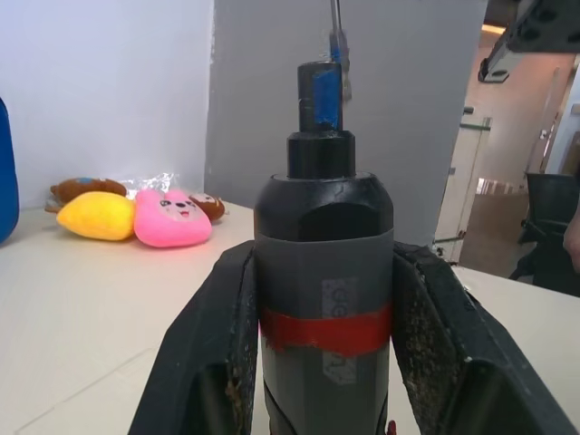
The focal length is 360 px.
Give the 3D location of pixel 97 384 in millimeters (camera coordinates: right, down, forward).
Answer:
(-123, 107, 228)

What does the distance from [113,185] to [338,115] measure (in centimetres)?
57.3

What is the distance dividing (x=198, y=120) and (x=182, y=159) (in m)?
0.101

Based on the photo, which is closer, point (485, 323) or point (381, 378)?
point (485, 323)

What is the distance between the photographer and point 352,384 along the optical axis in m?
0.081

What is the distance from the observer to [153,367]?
0.061m

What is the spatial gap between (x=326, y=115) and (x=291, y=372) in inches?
2.33

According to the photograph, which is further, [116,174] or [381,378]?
[116,174]

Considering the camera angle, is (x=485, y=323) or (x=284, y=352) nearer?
(x=485, y=323)

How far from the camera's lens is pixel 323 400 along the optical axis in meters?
0.082

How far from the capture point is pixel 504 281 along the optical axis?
493 millimetres

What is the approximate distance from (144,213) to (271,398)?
1.351 feet

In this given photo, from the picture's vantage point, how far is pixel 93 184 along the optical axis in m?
0.547

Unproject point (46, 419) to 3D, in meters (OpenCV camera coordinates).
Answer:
(-0.136, 0.113, 0.200)

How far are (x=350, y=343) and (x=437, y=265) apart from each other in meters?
0.025

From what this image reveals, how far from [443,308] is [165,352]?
50 millimetres

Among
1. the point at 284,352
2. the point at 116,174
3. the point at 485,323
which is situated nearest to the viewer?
the point at 485,323

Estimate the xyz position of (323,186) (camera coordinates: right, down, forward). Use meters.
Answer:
(0.007, -0.007, 0.075)

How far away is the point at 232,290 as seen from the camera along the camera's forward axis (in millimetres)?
71

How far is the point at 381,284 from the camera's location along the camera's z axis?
79 millimetres

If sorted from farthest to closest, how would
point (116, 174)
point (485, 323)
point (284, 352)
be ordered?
point (116, 174) > point (284, 352) > point (485, 323)

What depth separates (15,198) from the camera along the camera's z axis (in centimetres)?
40.7

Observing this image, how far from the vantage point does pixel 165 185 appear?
0.708 meters
